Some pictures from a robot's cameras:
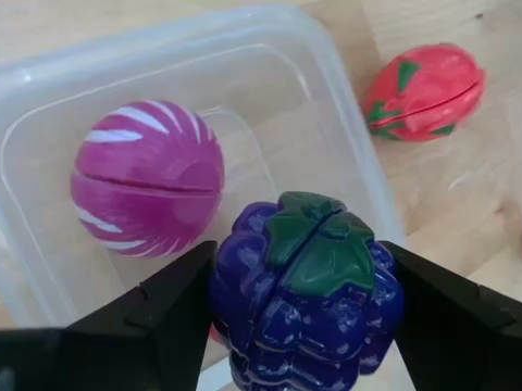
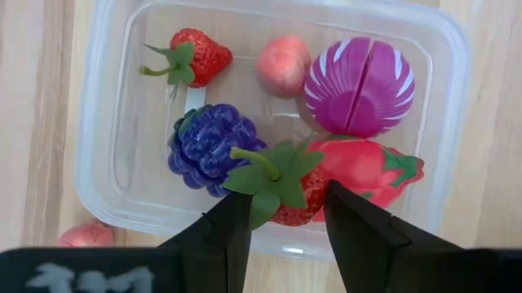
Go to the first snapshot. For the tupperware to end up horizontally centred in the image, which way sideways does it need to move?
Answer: right
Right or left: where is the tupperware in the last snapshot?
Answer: left
